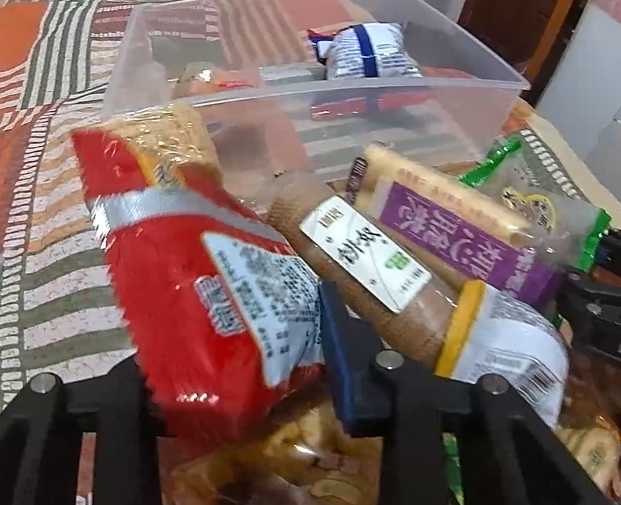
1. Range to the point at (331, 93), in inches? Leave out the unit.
6.3
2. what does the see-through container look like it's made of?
clear plastic
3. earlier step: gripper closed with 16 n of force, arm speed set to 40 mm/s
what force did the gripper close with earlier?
16 n
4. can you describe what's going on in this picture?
a bunch of wrapped snacks is piled up in front of the gripper, on a cloth with a colourful striped pattern. behind them is a see-through container with a few packets inside.
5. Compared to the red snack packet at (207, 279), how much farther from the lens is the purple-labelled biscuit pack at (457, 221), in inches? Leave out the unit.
2.9
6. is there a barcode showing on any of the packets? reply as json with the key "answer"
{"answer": "yes"}
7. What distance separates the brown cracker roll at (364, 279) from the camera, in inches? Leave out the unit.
5.9
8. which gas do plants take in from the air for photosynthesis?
carbon dioxide
